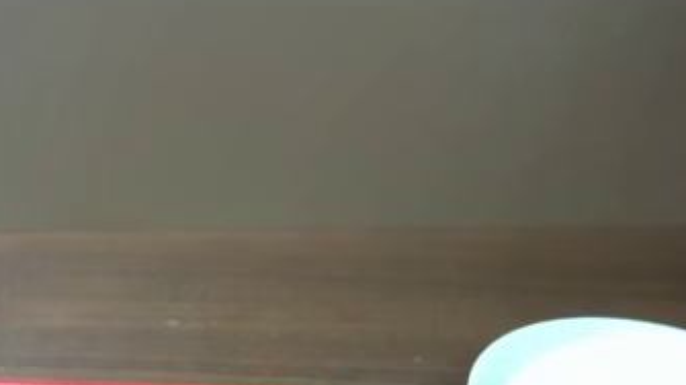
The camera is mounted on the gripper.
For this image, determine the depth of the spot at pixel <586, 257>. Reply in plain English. From the lens, the spot at pixel <586, 257> is about 569 millimeters away.
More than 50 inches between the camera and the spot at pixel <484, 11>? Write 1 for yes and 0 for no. 0
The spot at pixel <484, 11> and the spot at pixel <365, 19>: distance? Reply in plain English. A straight line from the spot at pixel <484, 11> to the spot at pixel <365, 19> would be 95 millimeters long.
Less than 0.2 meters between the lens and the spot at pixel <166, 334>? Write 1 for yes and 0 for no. 0
